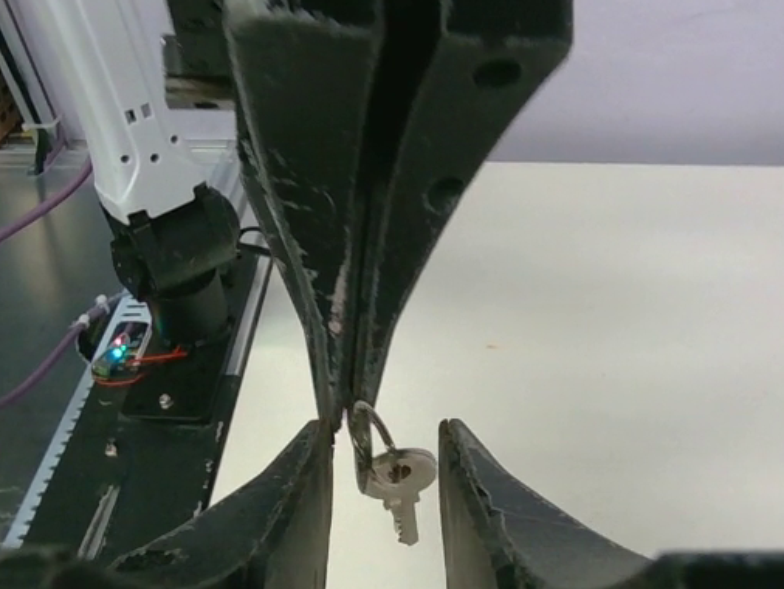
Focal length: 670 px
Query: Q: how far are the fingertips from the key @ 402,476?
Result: 0.024 meters
